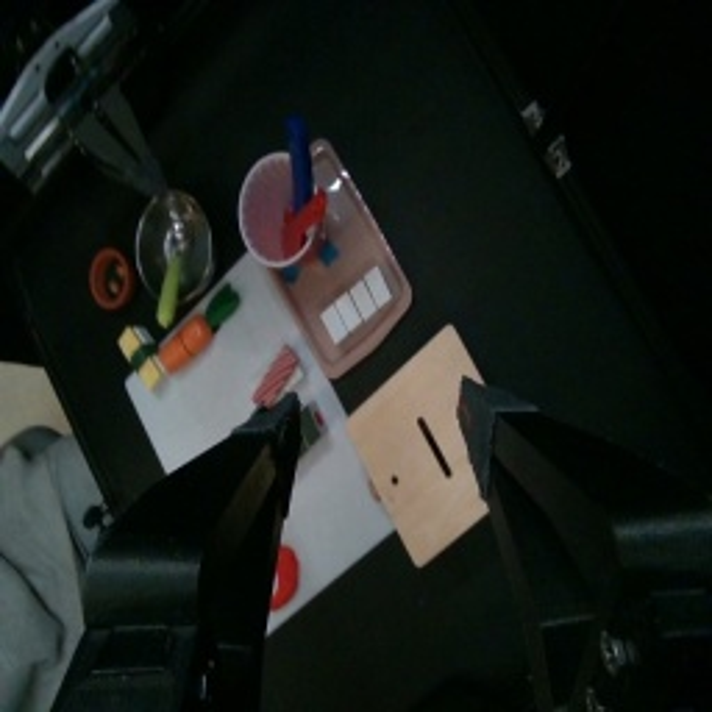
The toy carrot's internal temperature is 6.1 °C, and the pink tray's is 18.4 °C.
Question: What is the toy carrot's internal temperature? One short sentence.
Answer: The toy carrot's internal temperature is 6.1 °C.

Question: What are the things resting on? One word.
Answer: Table

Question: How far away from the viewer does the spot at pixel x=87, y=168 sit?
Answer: 26.9 inches

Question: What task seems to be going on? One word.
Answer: Sorting

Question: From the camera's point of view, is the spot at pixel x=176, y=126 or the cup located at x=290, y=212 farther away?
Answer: the spot at pixel x=176, y=126

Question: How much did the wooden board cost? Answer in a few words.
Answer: Can't tell from the photo.

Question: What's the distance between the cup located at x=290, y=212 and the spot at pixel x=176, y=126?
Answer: 9.5 inches

